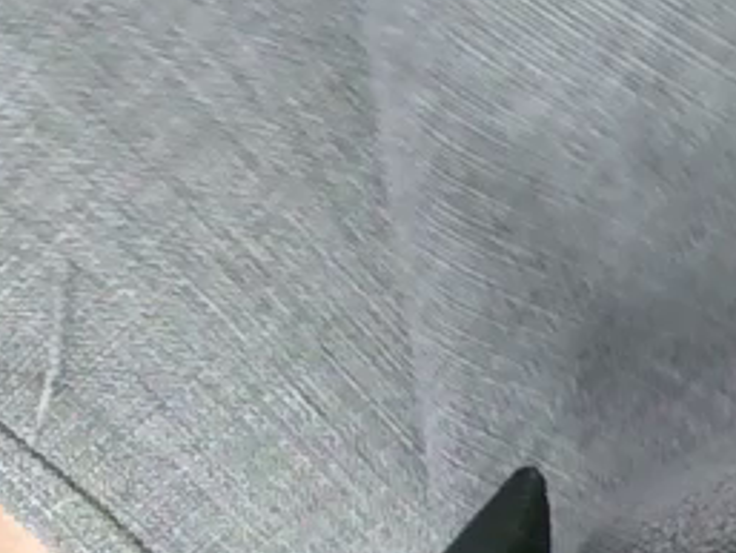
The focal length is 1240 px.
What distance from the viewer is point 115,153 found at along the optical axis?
0.173 metres

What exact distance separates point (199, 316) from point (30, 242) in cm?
2.4

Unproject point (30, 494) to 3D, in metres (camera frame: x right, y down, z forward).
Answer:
(-0.048, 0.032, 0.196)

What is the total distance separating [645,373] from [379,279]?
3.8 cm

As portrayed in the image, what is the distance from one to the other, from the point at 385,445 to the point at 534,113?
5.5 cm

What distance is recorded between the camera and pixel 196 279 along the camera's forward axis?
177mm

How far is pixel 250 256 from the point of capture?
0.174 m

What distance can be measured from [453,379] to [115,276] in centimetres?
4.8

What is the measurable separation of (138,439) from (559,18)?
3.48 inches

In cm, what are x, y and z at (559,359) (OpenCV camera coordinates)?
(2.6, 1.1, 16.2)

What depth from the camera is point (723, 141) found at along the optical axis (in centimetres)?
14.5

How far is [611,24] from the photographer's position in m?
0.144

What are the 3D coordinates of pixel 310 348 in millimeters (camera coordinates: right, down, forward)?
(-7, 10, 176)

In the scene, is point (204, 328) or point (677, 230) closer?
point (677, 230)

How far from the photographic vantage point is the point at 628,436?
0.163 meters

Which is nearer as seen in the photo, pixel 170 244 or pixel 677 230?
pixel 677 230

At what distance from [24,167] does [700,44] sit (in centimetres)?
9.0

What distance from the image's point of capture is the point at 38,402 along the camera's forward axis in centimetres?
19.0

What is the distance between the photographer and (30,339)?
18.6 centimetres

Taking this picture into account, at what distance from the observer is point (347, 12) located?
0.157 meters
